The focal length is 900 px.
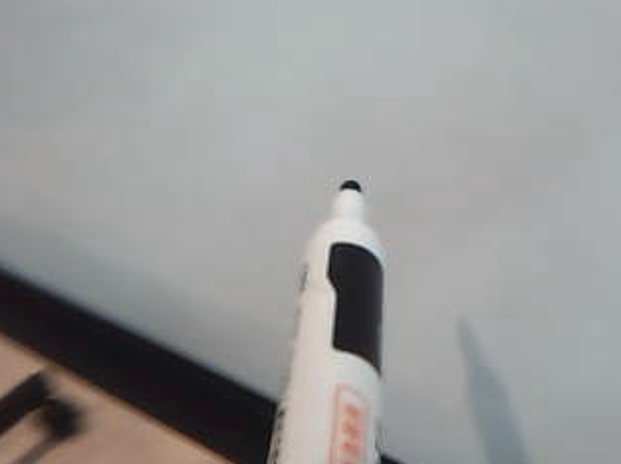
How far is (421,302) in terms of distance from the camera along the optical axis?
326 mm

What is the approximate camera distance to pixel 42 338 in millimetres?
508

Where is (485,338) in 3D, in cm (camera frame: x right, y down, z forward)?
(6.1, 3.7, 31.4)

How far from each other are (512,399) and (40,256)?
31.5cm

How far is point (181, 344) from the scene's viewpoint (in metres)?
0.476

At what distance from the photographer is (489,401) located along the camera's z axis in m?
0.330

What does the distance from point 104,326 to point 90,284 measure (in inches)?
0.95

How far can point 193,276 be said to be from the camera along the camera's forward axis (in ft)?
1.420

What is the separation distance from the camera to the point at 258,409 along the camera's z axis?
0.440 metres

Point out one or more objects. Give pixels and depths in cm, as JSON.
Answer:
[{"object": "white pen", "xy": [330, 447], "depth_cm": 11.2}]

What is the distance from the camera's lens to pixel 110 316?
0.514m

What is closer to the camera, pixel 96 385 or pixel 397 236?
pixel 397 236

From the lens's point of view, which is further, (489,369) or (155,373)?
(155,373)

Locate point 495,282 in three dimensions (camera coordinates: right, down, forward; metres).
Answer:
(0.061, 0.017, 0.295)

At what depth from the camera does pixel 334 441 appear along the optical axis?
0.113 metres

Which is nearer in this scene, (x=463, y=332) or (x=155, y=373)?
(x=463, y=332)

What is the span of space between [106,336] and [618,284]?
0.316 m

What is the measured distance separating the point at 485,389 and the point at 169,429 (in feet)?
0.573
